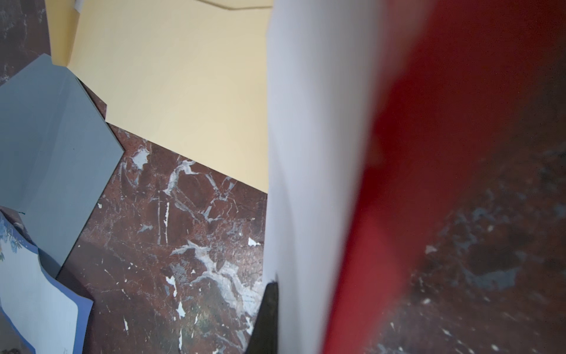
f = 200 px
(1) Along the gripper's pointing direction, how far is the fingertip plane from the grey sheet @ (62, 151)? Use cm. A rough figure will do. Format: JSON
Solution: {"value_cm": 14}
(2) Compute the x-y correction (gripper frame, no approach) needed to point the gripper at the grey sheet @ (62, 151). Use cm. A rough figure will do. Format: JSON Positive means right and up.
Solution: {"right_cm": -23, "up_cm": 2}
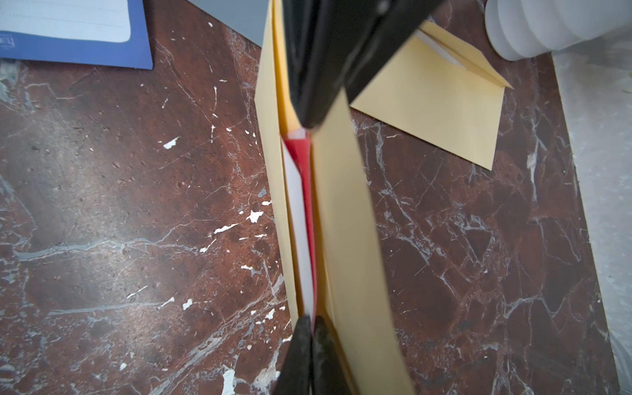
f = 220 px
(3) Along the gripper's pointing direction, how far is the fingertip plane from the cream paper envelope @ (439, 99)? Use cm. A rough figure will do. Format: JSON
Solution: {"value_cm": 22}
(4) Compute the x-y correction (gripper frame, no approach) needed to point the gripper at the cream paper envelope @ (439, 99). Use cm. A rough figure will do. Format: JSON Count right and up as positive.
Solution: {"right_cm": 15, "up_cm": 7}
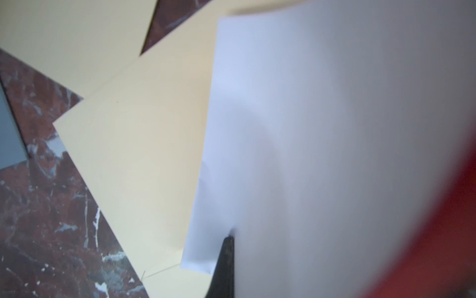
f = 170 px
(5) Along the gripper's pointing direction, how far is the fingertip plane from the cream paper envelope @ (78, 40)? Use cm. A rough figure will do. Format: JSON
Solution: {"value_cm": 5}
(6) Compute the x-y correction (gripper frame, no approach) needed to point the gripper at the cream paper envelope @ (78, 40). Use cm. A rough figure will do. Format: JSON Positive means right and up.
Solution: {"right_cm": -9, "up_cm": 10}
